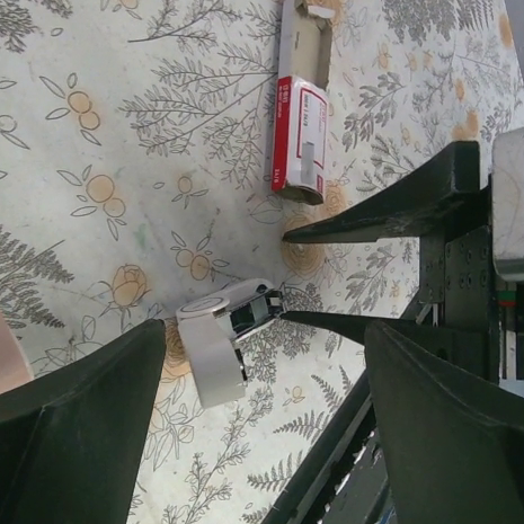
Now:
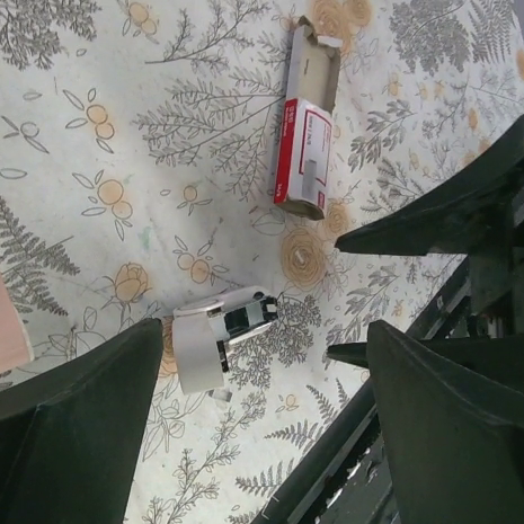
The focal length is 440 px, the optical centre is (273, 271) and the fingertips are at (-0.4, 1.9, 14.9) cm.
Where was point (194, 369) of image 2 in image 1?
[203, 373]
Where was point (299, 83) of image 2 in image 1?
[291, 59]
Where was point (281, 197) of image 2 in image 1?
[279, 184]
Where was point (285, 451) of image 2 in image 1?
[294, 443]
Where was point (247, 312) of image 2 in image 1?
[252, 308]
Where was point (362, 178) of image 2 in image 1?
[356, 157]
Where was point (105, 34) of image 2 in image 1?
[82, 9]
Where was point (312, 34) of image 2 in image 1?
[302, 4]
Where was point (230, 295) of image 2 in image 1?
[233, 291]
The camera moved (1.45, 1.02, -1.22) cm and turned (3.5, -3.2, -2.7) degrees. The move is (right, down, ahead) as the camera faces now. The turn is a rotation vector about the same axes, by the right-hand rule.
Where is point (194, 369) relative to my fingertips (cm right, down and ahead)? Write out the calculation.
Match in image 1: (203, 373)
Lens distortion: small
Corrected for the turn = (203, 373) rotated by (-3.5, 3.2, 2.7) degrees = (222, 398)
Parallax in y = 398 - 369 = 29 px
Pixels from centre = 398 - 271 = 127 px
Depth = (focal length * move down - pixels from centre * move ahead) / parallax = (440 * 1.02 - 127 * (-1.22)) / 29 = (448.8 - (-154.94)) / 29 = 603.74 / 29 = 20.8 cm
Right of the camera = (x - centre x) * depth / focal length = (194 - 273) * 20.8 / 440 = -3.7 cm
Down from the camera = (y - centre y) * depth / focal length = (369 - 271) * 20.8 / 440 = 4.6 cm
Offset = (right, down, depth) - fingertips = (-3.7, 4.6, 20.8) - (-0.4, 1.9, 14.9) = (-3.3, 2.7, 5.9) cm
Between the fingers? no
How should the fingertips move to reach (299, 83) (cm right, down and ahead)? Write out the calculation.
Match in image 1: (291, 59)
Lens distortion: small
Corrected for the turn = (291, 59) rotated by (-3.5, 3.2, 2.7) degrees = (324, 92)
Parallax in x = 324 - 299 = 25 px
Pixels from centre = 324 - 273 = 51 px
Depth = (focal length * move right - pixels from centre * move ahead) / parallax = (440 * 1.45 - 51 * (-1.22)) / 25 = (638 - (-62.22)) / 25 = 700.22 / 25 = 28.0 cm
Right of the camera = (x - centre x) * depth / focal length = (299 - 273) * 28.0 / 440 = 1.7 cm
Down from the camera = (y - centre y) * depth / focal length = (83 - 271) * 28.0 / 440 = -12.0 cm
Offset = (right, down, depth) - fingertips = (1.7, -12.0, 28.0) - (-0.4, 1.9, 14.9) = (2.1, -13.9, 13.1) cm
Between the fingers? no
